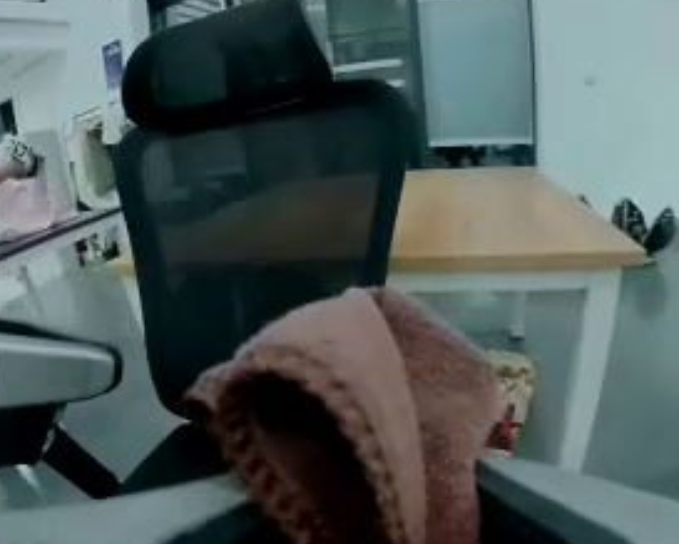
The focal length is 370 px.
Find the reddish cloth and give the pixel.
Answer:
(356, 433)

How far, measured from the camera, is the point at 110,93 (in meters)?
3.286

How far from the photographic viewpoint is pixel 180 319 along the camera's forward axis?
0.603 metres

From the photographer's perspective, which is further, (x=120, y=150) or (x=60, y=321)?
(x=60, y=321)

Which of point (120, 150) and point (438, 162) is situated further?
point (438, 162)

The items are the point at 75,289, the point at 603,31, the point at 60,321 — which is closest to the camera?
the point at 603,31

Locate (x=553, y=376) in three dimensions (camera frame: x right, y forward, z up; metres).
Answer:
(0.779, 1.226, -0.396)

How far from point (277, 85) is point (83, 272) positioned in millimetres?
3855

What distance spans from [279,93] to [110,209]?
57.38 inches

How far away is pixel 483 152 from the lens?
108.01 inches

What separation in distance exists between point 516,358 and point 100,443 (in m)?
1.544

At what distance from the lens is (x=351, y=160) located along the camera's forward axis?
0.470 meters

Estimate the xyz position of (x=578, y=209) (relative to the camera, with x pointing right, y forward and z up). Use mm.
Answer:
(468, 646, 125)

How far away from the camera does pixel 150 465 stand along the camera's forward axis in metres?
0.594

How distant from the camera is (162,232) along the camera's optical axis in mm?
597

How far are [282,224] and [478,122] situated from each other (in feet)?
8.787

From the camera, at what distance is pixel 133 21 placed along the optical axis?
298.1cm

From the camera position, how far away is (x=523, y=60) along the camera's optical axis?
7.821ft
